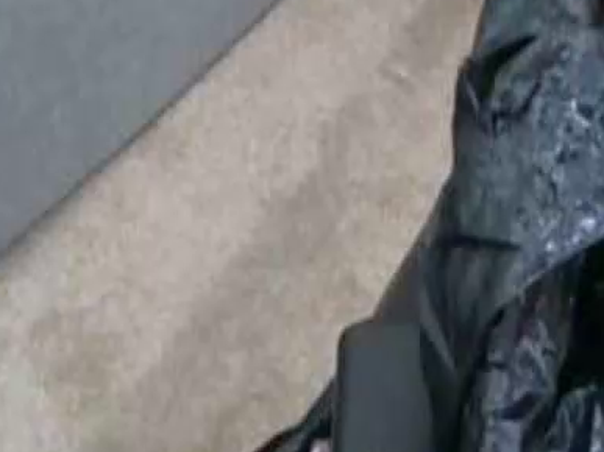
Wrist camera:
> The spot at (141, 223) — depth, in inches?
around 25.1 inches
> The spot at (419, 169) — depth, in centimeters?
around 69.7 centimeters
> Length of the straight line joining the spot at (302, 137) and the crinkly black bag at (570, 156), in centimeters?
around 61.1 centimeters
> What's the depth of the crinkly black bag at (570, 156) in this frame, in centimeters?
around 10.7 centimeters
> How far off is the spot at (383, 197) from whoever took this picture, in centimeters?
around 67.3 centimeters
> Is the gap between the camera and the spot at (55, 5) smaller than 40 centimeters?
no
